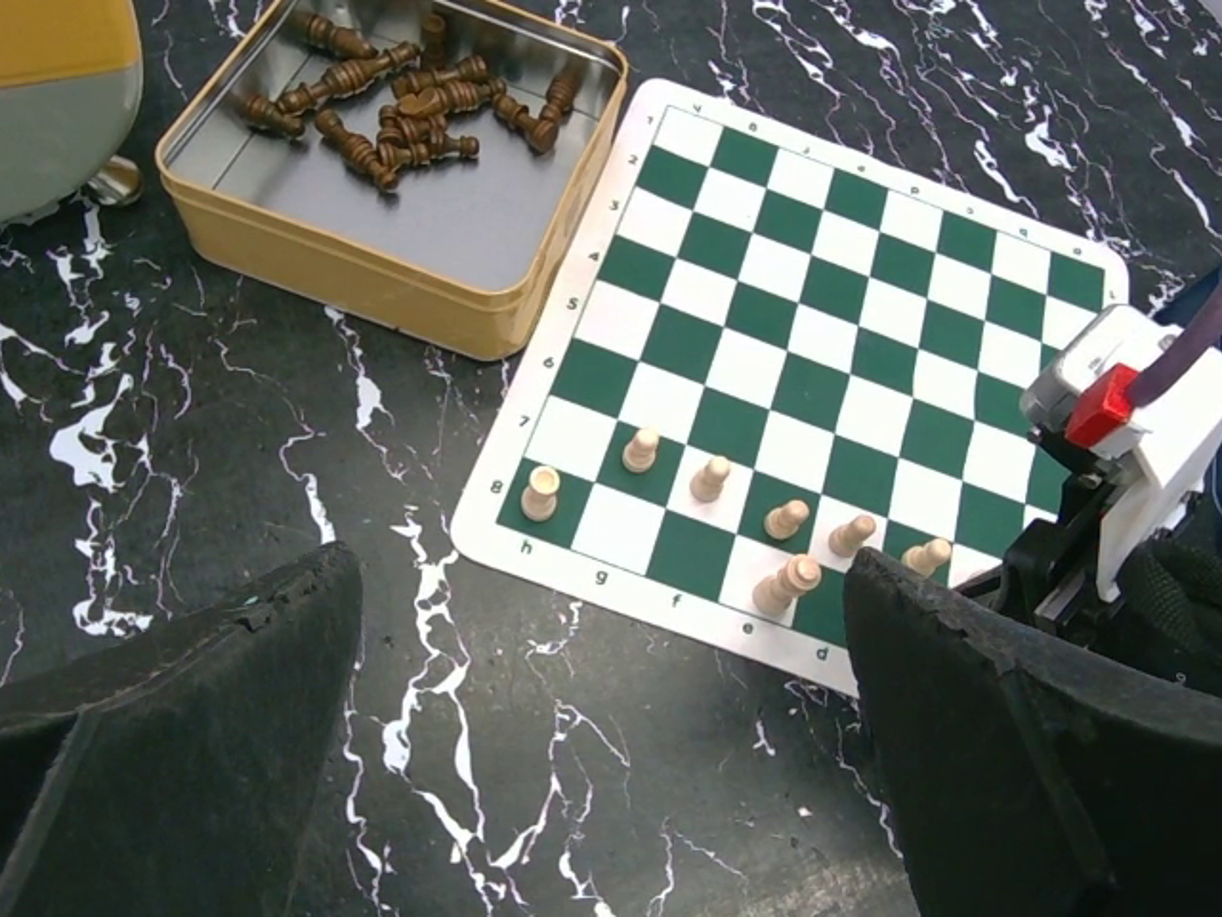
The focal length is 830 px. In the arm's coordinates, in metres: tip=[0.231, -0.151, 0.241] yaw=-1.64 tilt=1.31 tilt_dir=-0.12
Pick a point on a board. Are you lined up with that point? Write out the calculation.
Board: at (810, 285)
Spot straight below the gripper: (507, 725)
Gap right in the image ~ 0.159 m
Gap up in the image ~ 0.246 m
Image right, in the arm's axes = (cos(yaw), sin(yaw)) = (cos(-1.64), sin(-1.64)) = (-0.069, -0.998)
Image up, in the arm's axes = (-sin(yaw), cos(yaw)) = (0.998, -0.069)
Move = gap right * image right + gap up * image up = 0.159 * (-0.069, -0.998) + 0.246 * (0.998, -0.069) = (0.235, -0.176) m
New position = tip + move = (0.231, -0.151) + (0.235, -0.176) = (0.466, -0.327) m
Distance to move = sqrt(0.235**2 + (-0.176)**2) = 0.294 m
Lined up (within 0.02 m)? 0.294 >= 0.02, so no
